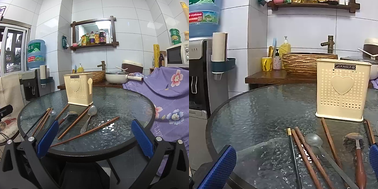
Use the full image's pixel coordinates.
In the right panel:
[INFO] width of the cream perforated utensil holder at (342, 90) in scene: 13.0 centimetres
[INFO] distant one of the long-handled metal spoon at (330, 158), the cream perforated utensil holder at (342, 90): the cream perforated utensil holder
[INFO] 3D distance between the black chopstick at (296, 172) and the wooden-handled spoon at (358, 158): 10.6 centimetres
